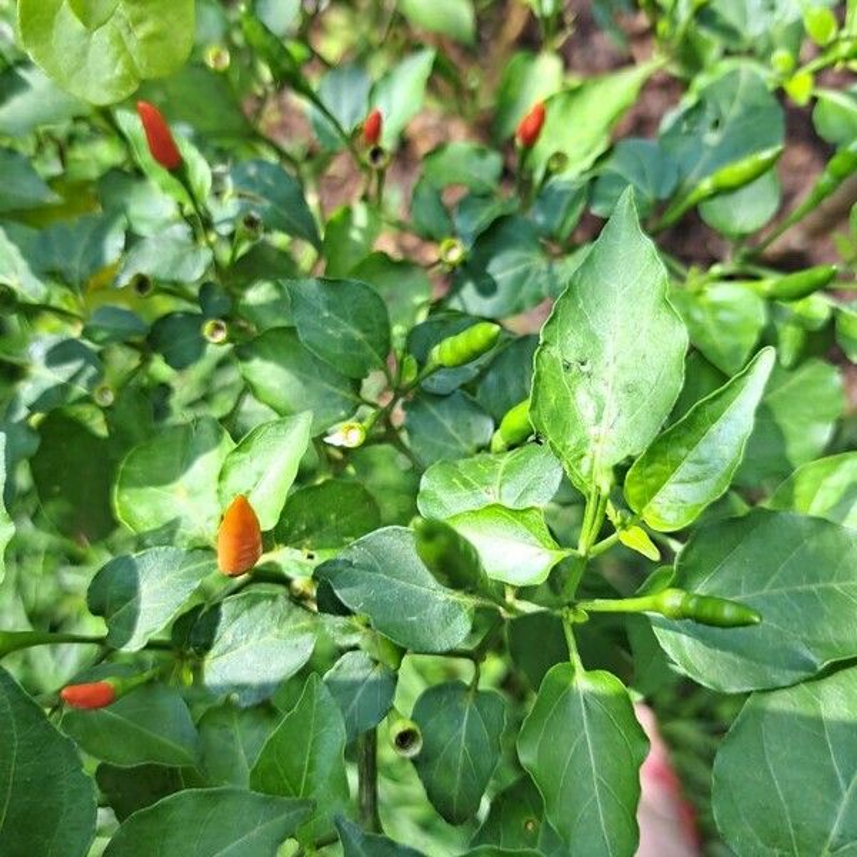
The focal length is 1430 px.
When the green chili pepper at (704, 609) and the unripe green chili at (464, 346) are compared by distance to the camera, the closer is the green chili pepper.
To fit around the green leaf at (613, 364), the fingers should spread 2.8 cm.
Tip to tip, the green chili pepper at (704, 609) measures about 1.9 cm.
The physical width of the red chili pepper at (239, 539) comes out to 0.9 cm.
